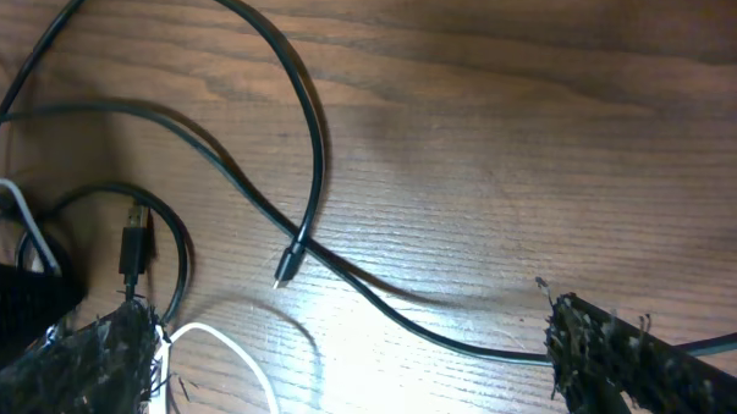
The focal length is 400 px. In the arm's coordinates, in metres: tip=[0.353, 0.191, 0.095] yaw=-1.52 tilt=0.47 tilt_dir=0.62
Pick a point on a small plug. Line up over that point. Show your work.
Small plug: at (135, 244)
Where the gripper would land: (399, 256)
Offset right in the image ≈ -0.149 m
Offset up in the image ≈ 0.000 m
Image right, in the arm's axes = (cos(yaw), sin(yaw)) = (cos(-1.52), sin(-1.52)) = (0.051, -0.999)
Image up, in the arm's axes = (-sin(yaw), cos(yaw)) = (0.999, 0.051)
Move = offset right · image right + offset up · image up = -0.149 · (0.051, -0.999) + 0.000 · (0.999, 0.051) = (-0.008, 0.149) m
New position = tip + move = (0.353, 0.191) + (-0.008, 0.149) = (0.345, 0.340) m
Length of the move = √((-0.008)² + 0.149²) = 0.149 m
Lined up to begin with (within 0.02 m)? 0.149 ≥ 0.02, so no
